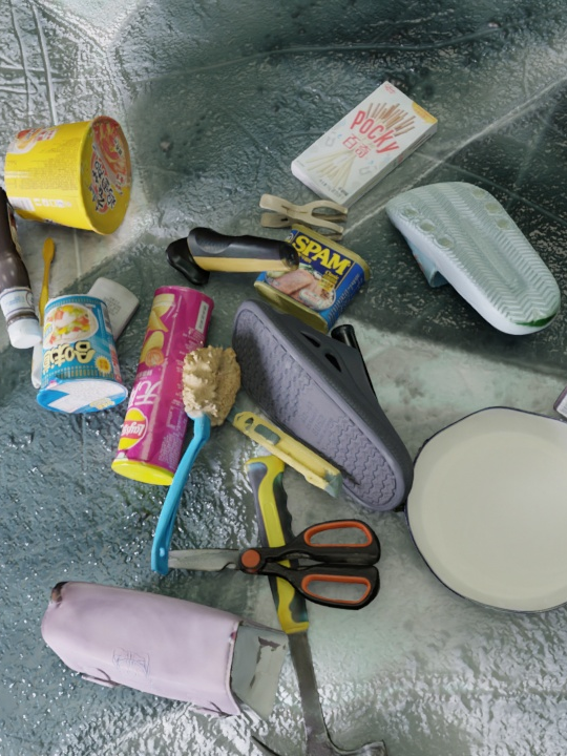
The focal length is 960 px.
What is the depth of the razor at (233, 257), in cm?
107.1
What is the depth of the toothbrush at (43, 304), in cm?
114.6
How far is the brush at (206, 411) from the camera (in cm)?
99.9
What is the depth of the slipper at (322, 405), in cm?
100.8
